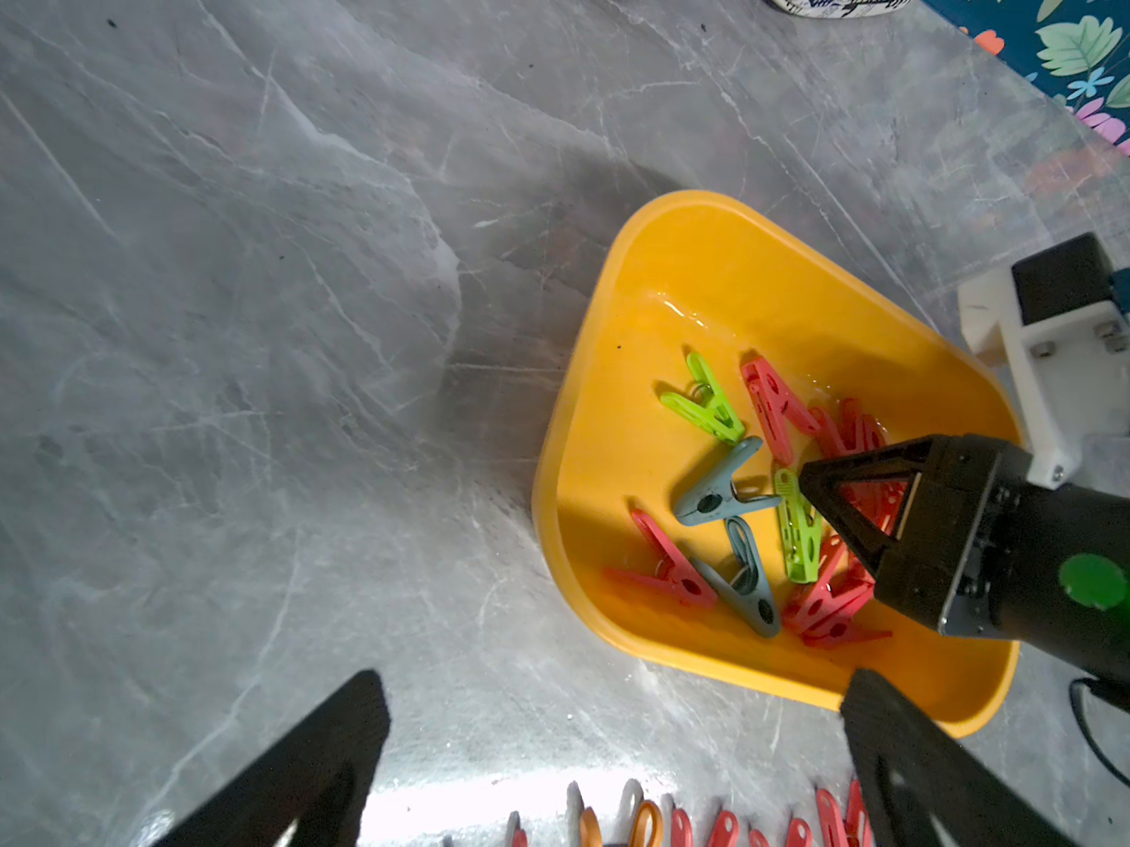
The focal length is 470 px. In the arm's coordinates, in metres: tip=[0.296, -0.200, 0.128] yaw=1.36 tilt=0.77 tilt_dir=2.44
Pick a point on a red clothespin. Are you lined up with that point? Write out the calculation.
Red clothespin: at (776, 401)
Where the gripper would land if lowered vertically: (510, 607)
Gap right in the image ≈ 0.134 m
Gap up in the image ≈ 0.092 m
Image right, in the arm's axes = (cos(yaw), sin(yaw)) = (cos(1.36), sin(1.36)) = (0.209, 0.978)
Image up, in the arm's axes = (-sin(yaw), cos(yaw)) = (-0.978, 0.209)
Move = gap right × image right + gap up × image up = 0.134 × (0.209, 0.978) + 0.092 × (-0.978, 0.209) = (-0.062, 0.150) m
Goal = tip + move = (0.296, -0.200) + (-0.062, 0.150) = (0.234, -0.050) m
Length of the move = √((-0.062)² + 0.150²) = 0.162 m
Lined up (within 0.02 m)? 0.162 ≥ 0.02, so no
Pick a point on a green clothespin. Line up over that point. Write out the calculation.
Green clothespin: at (799, 521)
Where the gripper would land if lowered vertically: (510, 607)
Gap right in the image ≈ 0.145 m
Gap up in the image ≈ 0.032 m
Image right, in the arm's axes = (cos(yaw), sin(yaw)) = (cos(1.36), sin(1.36)) = (0.209, 0.978)
Image up, in the arm's axes = (-sin(yaw), cos(yaw)) = (-0.978, 0.209)
Move = gap right × image right + gap up × image up = 0.145 × (0.209, 0.978) + 0.032 × (-0.978, 0.209) = (-0.001, 0.148) m
Goal = tip + move = (0.296, -0.200) + (-0.001, 0.148) = (0.295, -0.052) m
Length of the move = √((-0.001)² + 0.148²) = 0.148 m
Lined up to begin with (within 0.02 m)? 0.148 ≥ 0.02, so no
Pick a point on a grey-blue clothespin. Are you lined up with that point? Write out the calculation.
Grey-blue clothespin: at (710, 501)
Where the gripper would land if lowered vertically: (510, 607)
Gap right in the image ≈ 0.091 m
Gap up in the image ≈ 0.042 m
Image right, in the arm's axes = (cos(yaw), sin(yaw)) = (cos(1.36), sin(1.36)) = (0.209, 0.978)
Image up, in the arm's axes = (-sin(yaw), cos(yaw)) = (-0.978, 0.209)
Move = gap right × image right + gap up × image up = 0.091 × (0.209, 0.978) + 0.042 × (-0.978, 0.209) = (-0.022, 0.098) m
Goal = tip + move = (0.296, -0.200) + (-0.022, 0.098) = (0.274, -0.102) m
Length of the move = √((-0.022)² + 0.098²) = 0.100 m
Lined up (within 0.02 m)? 0.100 ≥ 0.02, so no
